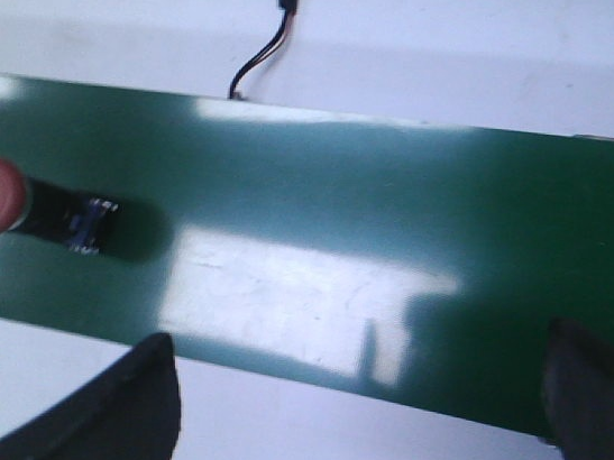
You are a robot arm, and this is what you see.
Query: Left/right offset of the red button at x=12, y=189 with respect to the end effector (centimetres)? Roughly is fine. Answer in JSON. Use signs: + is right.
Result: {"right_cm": -15}
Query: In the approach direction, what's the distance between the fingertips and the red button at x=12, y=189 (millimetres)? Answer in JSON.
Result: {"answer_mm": 134}
